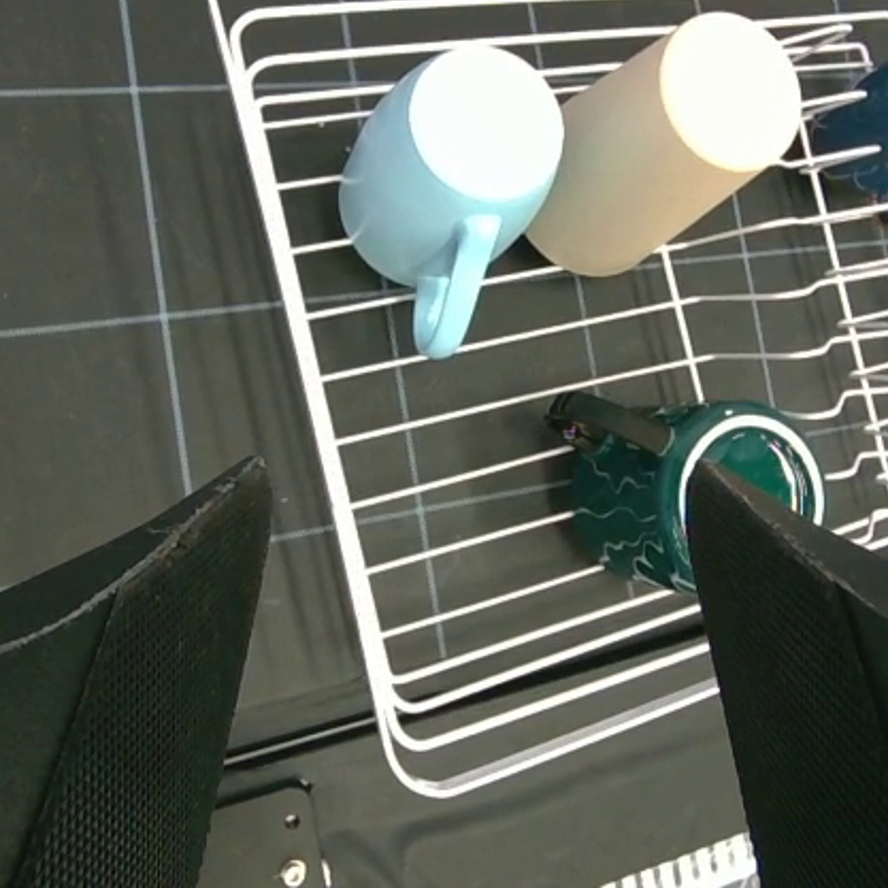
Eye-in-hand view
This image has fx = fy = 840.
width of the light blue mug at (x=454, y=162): 2.9 inches
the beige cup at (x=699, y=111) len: 5.4 inches
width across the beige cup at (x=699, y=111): 2.6 inches
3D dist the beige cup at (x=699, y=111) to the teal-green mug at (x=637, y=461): 5.6 inches
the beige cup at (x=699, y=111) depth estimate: 11.7 inches
